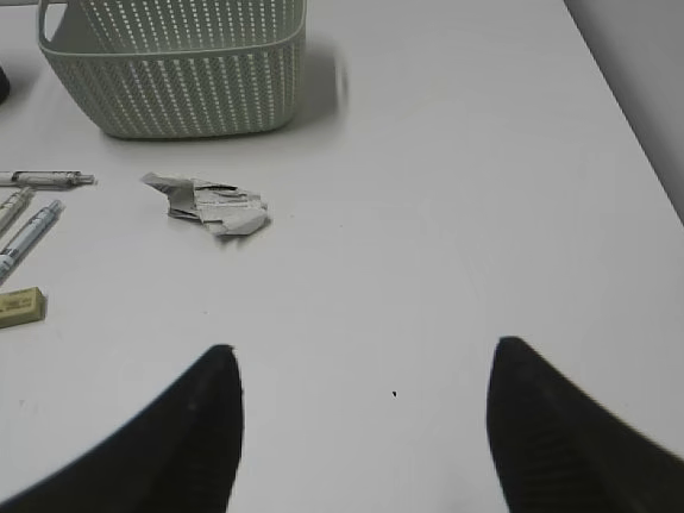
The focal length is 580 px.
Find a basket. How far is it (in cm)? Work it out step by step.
Position in the image: (152, 68)
Opposite edges: (54, 69), (301, 69)
Size in pixels = 301 − 54 = 247 px
Actual size ≈ 18.6 cm
Depth = focal length × actual size ÷ size in pixels = 580 × 18.6 ÷ 247 = 43.7 cm
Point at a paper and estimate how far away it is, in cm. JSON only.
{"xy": [230, 211], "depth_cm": 44.7}
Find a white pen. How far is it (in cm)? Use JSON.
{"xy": [7, 213], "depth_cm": 44.7}
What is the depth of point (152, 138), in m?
0.509
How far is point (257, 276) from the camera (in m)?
0.416
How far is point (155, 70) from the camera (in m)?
0.442
